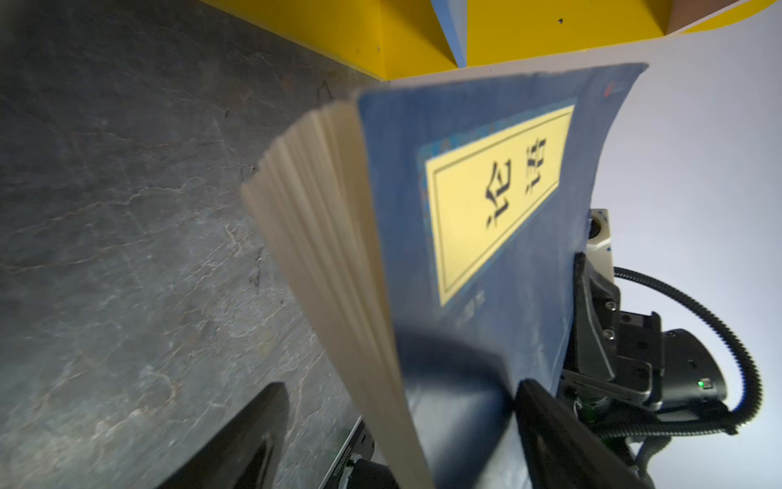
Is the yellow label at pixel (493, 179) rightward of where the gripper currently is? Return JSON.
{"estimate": true}

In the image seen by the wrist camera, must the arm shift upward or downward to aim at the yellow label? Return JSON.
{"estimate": "up"}

